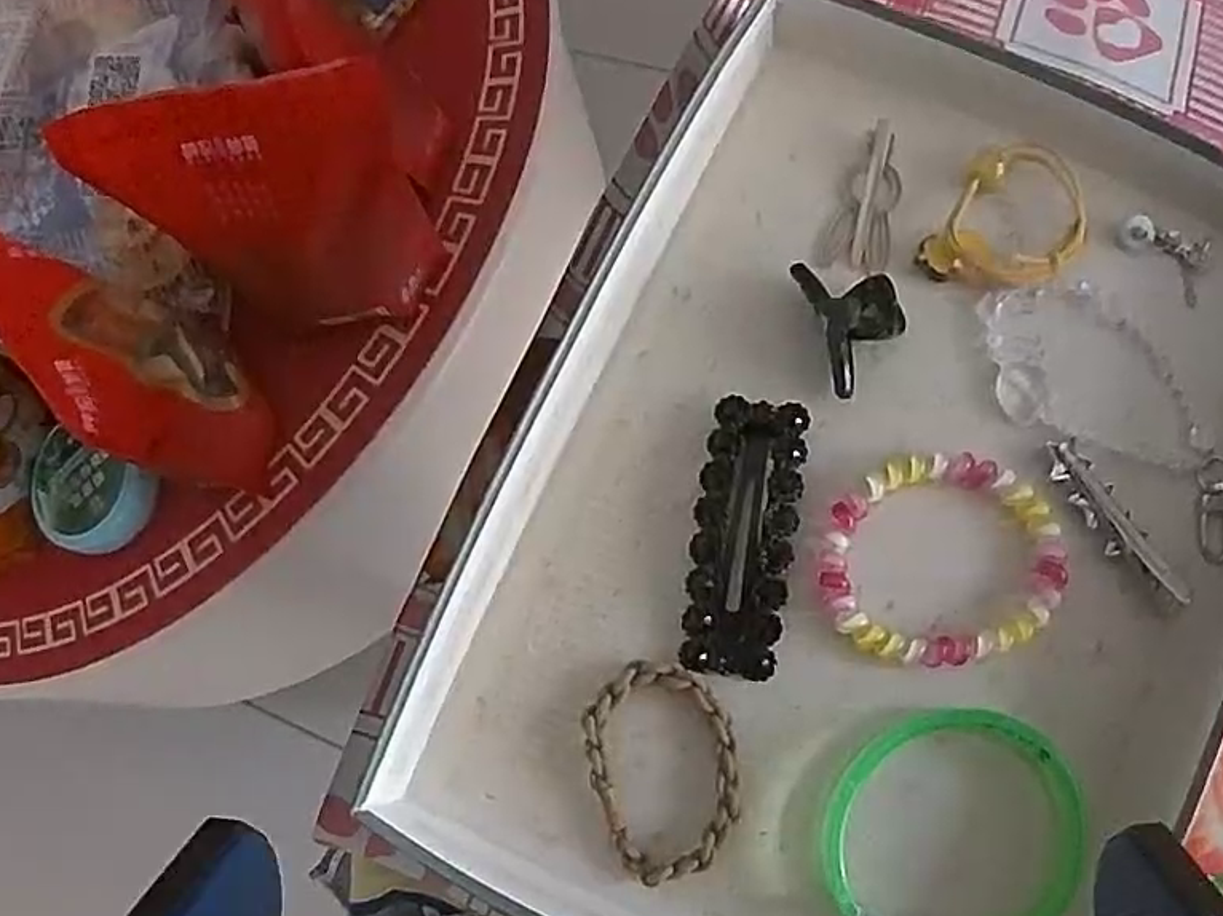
Input: width of the black beaded hair clip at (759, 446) more than 1 centimetre?
Options: No | Yes
Output: Yes
Input: Imagine someone sliding the black beaded hair clip over to the shallow white tray at (564, 589). Right or left, in the image?
Options: right | left
Output: left
Input: To land on the black beaded hair clip, should the shallow white tray at (564, 589) move up or down on screen?
Options: up | down
Output: up
